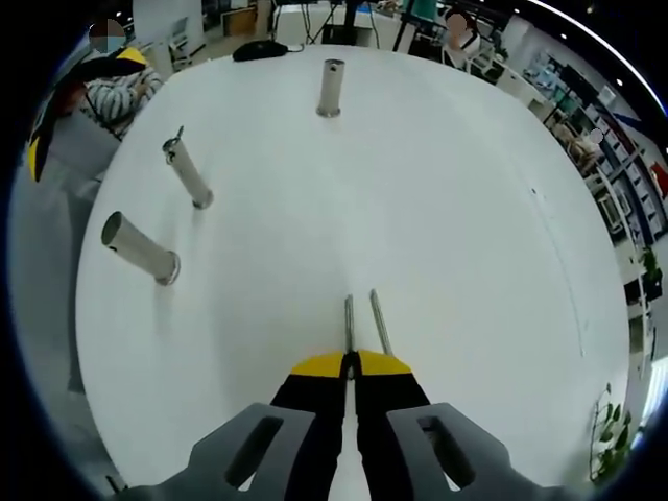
- Depth to the spot at (211, 266), please. I need it in centimeters.
= 12.9
- Depth to the spot at (504, 323), please. I need it in centimeters.
= 14.5
- Depth to the spot at (503, 381), please. I need it in centimeters.
= 12.5
- Depth to the spot at (209, 255), please. I need it in centimeters.
= 13.2
- Depth to the spot at (446, 354), please. I need it in centimeters.
= 13.0
- Depth to the spot at (354, 324), please. I need it in centimeters.
= 13.0
